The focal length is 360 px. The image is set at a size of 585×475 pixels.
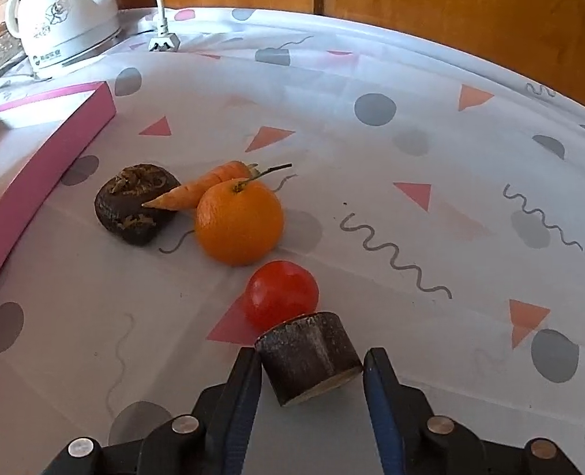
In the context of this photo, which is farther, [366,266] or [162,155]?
[162,155]

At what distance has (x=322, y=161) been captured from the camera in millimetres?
217

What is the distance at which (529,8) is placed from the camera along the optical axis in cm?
23.4

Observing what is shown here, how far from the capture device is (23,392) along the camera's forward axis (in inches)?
4.58

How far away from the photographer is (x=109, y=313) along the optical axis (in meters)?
0.147

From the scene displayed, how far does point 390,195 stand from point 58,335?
0.192 m

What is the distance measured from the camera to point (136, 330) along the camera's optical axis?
142 millimetres

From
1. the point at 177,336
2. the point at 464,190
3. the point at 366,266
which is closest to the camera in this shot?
the point at 177,336

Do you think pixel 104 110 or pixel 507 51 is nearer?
pixel 104 110

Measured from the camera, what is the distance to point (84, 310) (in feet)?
0.482

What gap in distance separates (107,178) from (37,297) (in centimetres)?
9.1

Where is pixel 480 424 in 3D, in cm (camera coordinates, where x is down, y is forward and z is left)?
(7.5, 11.5, -7.6)

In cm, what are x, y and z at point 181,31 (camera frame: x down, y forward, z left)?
(-26.9, 39.0, 14.6)

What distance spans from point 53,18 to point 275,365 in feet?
1.615

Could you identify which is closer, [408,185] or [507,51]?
[408,185]

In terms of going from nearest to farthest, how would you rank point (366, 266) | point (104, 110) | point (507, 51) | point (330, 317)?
point (330, 317), point (366, 266), point (104, 110), point (507, 51)

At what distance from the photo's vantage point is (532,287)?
15.7 centimetres

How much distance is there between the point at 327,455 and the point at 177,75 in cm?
29.6

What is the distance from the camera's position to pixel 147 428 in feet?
0.375

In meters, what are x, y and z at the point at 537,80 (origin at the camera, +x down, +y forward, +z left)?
(-0.171, 0.281, -0.252)

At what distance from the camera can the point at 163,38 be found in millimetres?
322

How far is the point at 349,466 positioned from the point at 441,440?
0.060 metres

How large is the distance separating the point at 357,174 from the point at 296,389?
0.140 meters
